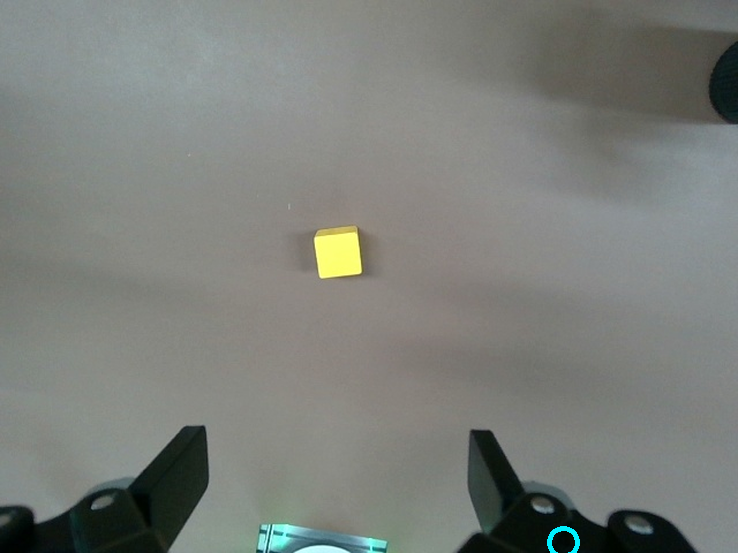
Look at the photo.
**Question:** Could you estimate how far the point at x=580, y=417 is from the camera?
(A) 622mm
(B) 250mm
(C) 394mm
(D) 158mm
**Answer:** (A) 622mm

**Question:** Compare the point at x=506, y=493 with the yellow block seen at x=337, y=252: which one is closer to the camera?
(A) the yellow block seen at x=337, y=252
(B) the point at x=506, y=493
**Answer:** (B) the point at x=506, y=493

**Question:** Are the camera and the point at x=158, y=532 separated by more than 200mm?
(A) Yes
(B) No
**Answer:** (B) No

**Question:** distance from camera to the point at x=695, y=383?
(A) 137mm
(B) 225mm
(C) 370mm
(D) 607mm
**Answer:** (D) 607mm

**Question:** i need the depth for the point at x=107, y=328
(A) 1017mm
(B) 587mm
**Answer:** (B) 587mm

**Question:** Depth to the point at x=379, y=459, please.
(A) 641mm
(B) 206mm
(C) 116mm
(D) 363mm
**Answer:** (A) 641mm

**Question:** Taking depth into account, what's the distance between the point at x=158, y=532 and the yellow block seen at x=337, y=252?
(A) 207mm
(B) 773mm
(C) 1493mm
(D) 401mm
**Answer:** (D) 401mm

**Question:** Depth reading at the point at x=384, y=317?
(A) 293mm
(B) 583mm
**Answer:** (B) 583mm

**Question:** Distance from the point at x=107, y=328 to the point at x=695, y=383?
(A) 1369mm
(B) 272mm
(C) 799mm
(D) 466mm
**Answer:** (C) 799mm

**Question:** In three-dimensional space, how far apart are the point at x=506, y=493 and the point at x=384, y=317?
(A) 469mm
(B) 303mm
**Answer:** (A) 469mm

